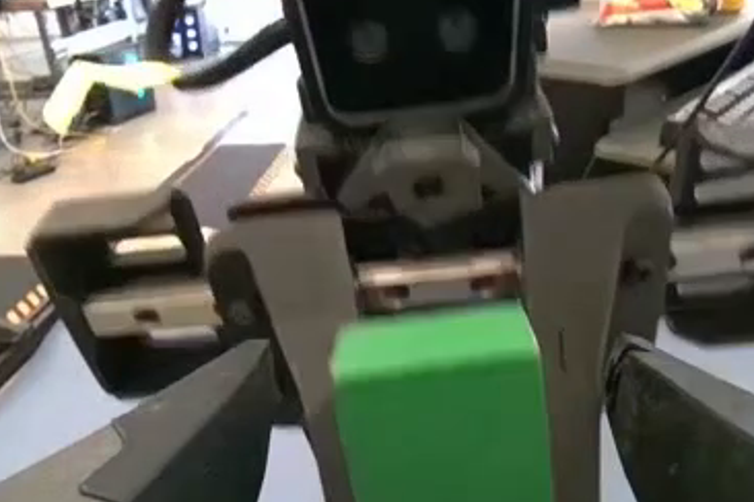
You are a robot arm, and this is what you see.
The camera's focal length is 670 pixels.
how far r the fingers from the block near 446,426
1.4cm

